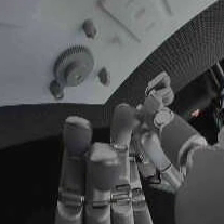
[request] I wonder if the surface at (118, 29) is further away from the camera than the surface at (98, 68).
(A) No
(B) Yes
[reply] A
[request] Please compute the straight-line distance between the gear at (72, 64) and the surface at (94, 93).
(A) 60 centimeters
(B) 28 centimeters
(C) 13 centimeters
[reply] C
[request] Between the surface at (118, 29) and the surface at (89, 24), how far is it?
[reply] 5 centimeters
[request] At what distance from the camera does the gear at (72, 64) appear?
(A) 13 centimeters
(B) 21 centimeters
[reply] B
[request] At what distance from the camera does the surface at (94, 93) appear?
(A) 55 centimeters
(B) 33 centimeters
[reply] B
